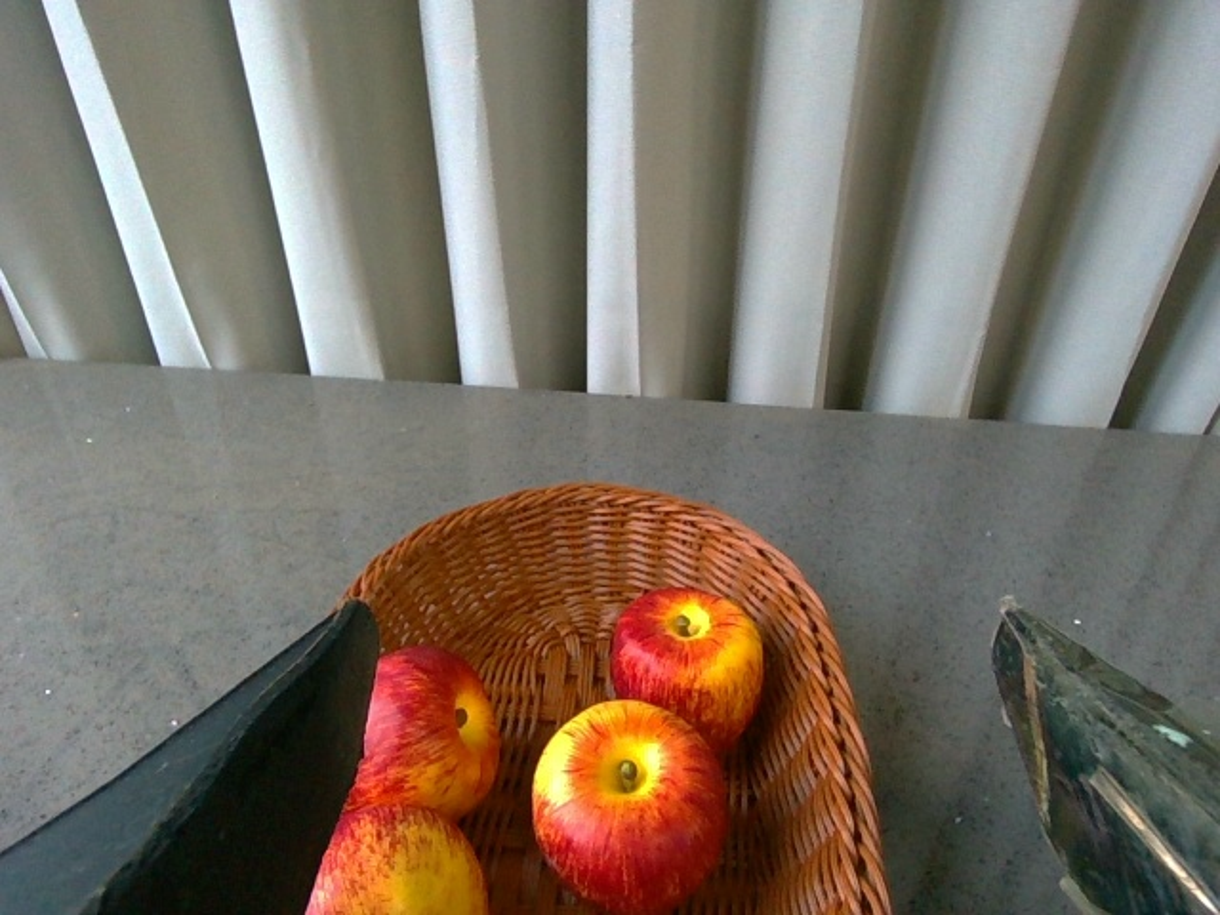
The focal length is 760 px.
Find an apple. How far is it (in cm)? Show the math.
Pixel: (630, 786)
Edges: (532, 806), (727, 806)
Apparent size = 727 − 532 = 195 px
Real size ≈ 7.0 cm
Depth = focal length × real size ÷ apparent size = 760 × 7.0 ÷ 195 = 27.3 cm
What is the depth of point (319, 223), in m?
0.62
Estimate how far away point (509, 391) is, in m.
0.71
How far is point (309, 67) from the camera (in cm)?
55.4
